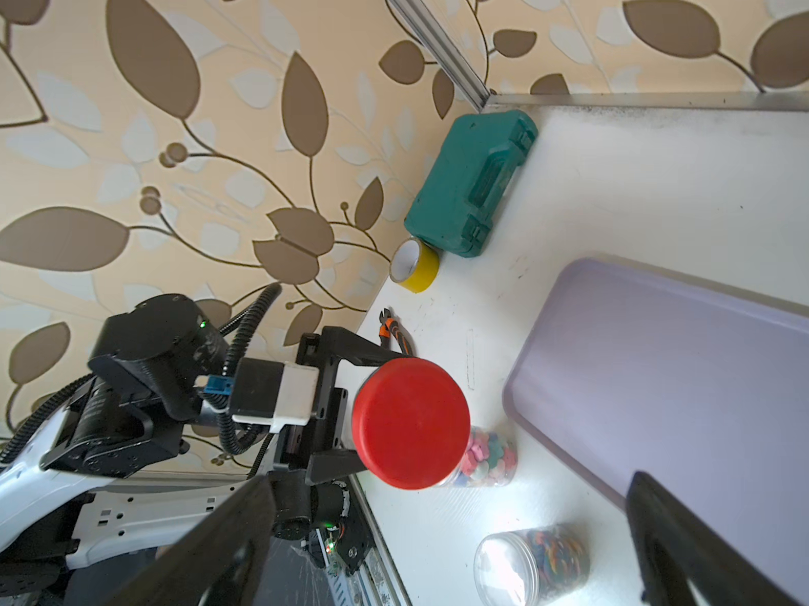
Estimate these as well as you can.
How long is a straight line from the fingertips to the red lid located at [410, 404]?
The separation between the fingertips and the red lid located at [410, 404] measures 10.5 cm.

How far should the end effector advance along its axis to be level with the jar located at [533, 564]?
For the fingertips to be even with the jar located at [533, 564], the arm must advance 10.0 cm.

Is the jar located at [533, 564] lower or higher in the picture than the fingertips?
In the picture, the jar located at [533, 564] appears lower than the fingertips.

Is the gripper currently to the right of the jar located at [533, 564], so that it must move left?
No

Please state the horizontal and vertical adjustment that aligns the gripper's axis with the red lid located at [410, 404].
In the gripper's own frame, pointing the fingers straight at the red lid located at [410, 404] calls for a shift of 1.9 cm left and 5.1 cm down.

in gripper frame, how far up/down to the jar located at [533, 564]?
The up/down move of the end effector in its own frame that lines it up with the jar located at [533, 564] is 21.7 cm down.

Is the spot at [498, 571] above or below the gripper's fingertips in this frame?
In the frame, the spot at [498, 571] is below the gripper's fingertips.

